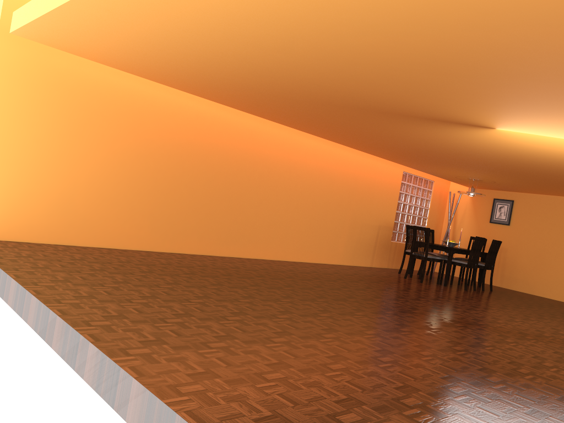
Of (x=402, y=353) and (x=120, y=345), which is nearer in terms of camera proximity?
(x=120, y=345)

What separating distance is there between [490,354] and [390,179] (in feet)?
17.3

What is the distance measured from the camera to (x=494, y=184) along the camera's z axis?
8.11m

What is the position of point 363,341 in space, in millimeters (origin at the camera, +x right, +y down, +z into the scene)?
(502, 796, 2997)

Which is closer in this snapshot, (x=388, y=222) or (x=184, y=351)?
(x=184, y=351)

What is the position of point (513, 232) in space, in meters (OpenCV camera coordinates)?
(4.10, 0.38, 8.65)

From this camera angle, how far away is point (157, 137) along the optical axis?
17.4 feet

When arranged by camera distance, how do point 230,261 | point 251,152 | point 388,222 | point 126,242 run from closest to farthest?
point 126,242, point 230,261, point 251,152, point 388,222

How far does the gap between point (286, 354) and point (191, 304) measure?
3.11ft

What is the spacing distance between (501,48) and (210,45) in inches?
71.4

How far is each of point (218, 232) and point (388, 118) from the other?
254cm

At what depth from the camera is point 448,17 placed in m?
2.25

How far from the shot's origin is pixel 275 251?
21.9 feet

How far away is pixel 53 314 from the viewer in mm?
2476

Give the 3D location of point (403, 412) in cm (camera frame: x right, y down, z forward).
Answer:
(48, 80, 194)

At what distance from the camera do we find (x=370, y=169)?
787 cm

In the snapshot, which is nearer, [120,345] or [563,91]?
[120,345]

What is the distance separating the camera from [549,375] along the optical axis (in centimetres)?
295

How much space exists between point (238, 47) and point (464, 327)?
9.32ft

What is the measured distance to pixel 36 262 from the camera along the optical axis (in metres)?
3.67

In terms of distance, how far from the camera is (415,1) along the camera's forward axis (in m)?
2.15

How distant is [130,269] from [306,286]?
66.3 inches

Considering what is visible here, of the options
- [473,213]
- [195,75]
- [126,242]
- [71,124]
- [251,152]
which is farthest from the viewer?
[473,213]
